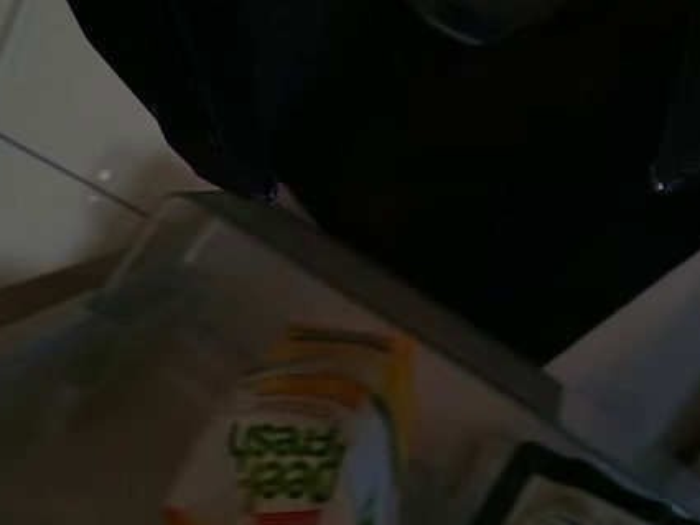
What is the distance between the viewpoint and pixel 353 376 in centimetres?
24.4

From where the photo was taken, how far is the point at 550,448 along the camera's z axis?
29.5 cm

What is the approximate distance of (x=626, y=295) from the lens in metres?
0.67

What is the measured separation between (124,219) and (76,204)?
0.177 feet

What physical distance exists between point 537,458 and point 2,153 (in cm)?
67.1

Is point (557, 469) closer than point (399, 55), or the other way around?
point (557, 469)

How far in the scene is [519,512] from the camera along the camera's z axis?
0.27m

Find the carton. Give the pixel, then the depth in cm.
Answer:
[292,509], 18.3 cm

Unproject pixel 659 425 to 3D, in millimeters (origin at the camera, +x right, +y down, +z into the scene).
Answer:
(338, 179, 693)

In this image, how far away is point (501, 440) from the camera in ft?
1.05

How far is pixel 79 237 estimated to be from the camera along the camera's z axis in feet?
2.44

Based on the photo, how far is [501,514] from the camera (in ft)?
0.90

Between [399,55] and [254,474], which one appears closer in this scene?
[254,474]

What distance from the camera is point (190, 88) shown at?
8.2 cm

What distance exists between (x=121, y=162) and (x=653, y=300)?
0.58 metres

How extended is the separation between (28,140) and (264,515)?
66.7 centimetres

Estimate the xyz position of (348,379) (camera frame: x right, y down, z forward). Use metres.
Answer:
(0.000, 0.042, 0.237)
